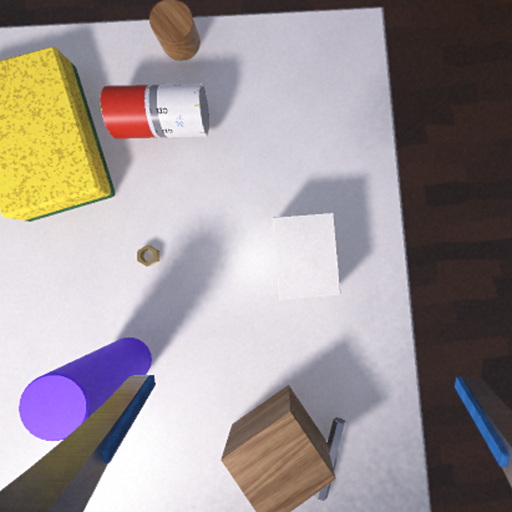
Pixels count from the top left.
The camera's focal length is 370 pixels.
Depth-wise, along the approach, the cube seen at [278, 456] lies in front of the fingers by 5.5 centimetres.
With respect to the gripper tips, the lateral displacement of the battery seen at [155, 111] is 9.5 centimetres left.
Pointing the TCP at the cube seen at [278, 456] means moving it in the image down.
To point right at the driver bit seen at [333, 450], I need to shift 2.0 centimetres right and 12.6 centimetres down.
The axial distance from the jaws to pixel [104, 74] is 17.8 centimetres.
For the arm to point straight at the battery seen at [155, 111], its up/down shift in the gripper's own frame is 9.5 centimetres up.
Expressed in the hand's own frame, the displacement to the block seen at [307, 256] is 0.1 centimetres right, 0.9 centimetres up and 11.1 centimetres forward.
